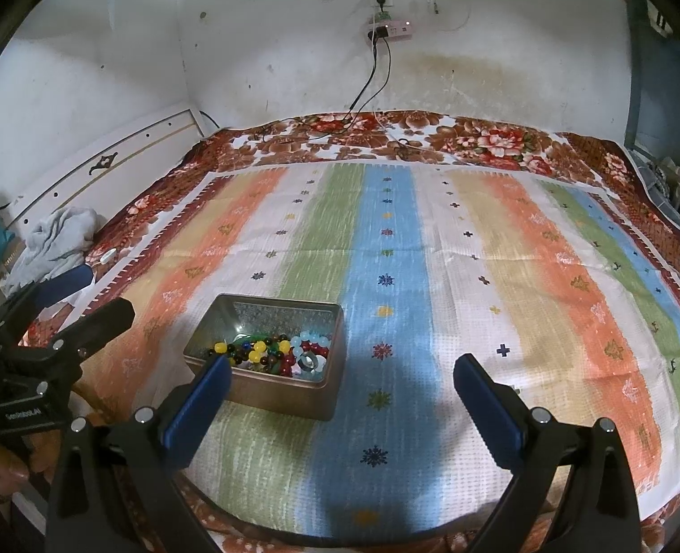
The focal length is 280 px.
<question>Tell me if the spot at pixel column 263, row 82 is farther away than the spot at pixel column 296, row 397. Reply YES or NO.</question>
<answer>YES</answer>
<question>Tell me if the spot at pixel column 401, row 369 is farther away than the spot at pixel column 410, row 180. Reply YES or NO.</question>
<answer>NO</answer>
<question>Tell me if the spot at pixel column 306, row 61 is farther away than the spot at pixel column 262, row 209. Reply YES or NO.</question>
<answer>YES</answer>
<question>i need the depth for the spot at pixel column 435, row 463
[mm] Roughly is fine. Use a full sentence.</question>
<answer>The camera is separated from the spot at pixel column 435, row 463 by 186 millimeters.</answer>
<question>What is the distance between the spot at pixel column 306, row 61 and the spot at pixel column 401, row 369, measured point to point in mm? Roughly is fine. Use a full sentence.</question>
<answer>The spot at pixel column 306, row 61 and the spot at pixel column 401, row 369 are 1215 millimeters apart.</answer>
